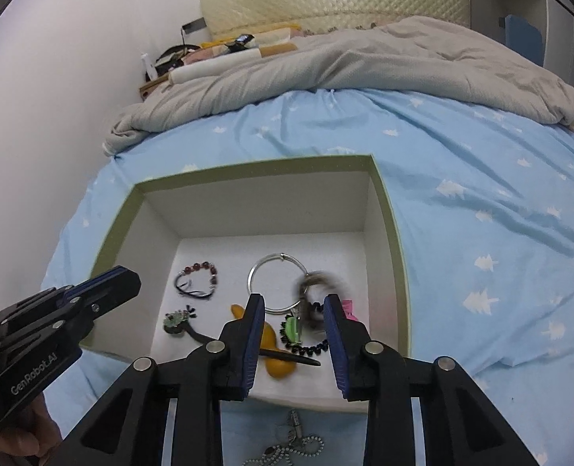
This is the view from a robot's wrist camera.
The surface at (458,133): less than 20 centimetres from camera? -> No.
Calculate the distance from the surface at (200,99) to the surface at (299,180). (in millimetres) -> 476
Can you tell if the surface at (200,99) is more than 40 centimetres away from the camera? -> Yes.
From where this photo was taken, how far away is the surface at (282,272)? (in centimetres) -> 26.0
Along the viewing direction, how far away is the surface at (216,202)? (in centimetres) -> 24.5
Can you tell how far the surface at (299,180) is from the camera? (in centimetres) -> 21.3
